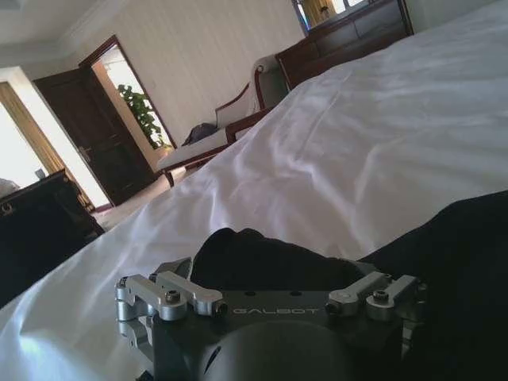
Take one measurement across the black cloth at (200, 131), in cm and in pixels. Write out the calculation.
Physical size: about 41.9 cm
Edge pixels: (186, 139), (214, 125)
Apparent size = sqrt((214 - 186)^2 + (139 - 125)^2) = 31 px
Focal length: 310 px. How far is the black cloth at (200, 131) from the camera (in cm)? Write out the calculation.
Distance = focal length * physical size / apparent size = 310 * 41.9 / 31 = 419.0 cm
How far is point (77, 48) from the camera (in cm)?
446.8
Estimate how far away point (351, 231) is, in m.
0.271
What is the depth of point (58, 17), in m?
3.762
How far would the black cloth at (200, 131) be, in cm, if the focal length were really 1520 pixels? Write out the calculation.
Distance = focal length * physical size / apparent size = 1520 * 41.9 / 31 = 2054.5 cm
